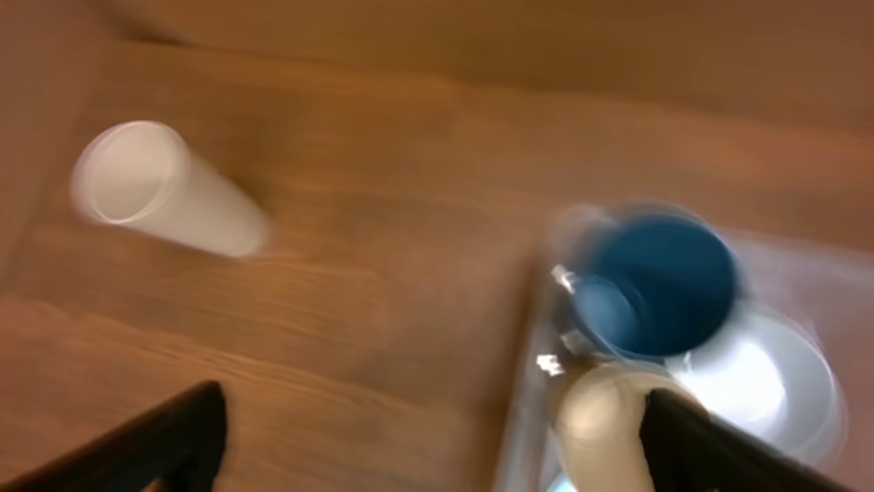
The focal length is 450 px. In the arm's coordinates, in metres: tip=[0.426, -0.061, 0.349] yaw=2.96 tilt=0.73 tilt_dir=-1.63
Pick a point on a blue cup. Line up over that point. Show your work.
Blue cup: at (657, 279)
Spot straight below the gripper: (477, 374)
Error right in the image ≈ 0.120 m
Error up in the image ≈ 0.063 m
Image right, in the arm's axes = (cos(yaw), sin(yaw)) = (cos(2.96), sin(2.96)) = (-0.984, 0.181)
Image up, in the arm's axes = (-sin(yaw), cos(yaw)) = (-0.181, -0.984)
Move = error right * image right + error up * image up = 0.120 * (-0.984, 0.181) + 0.063 * (-0.181, -0.984) = (-0.129, -0.040) m
New position = tip + move = (0.426, -0.061) + (-0.129, -0.040) = (0.297, -0.101) m
Length of the move = sqrt((-0.129)^2 + (-0.040)^2) = 0.135 m
Lined up already (within 0.02 m)? 0.135 >= 0.02, so no
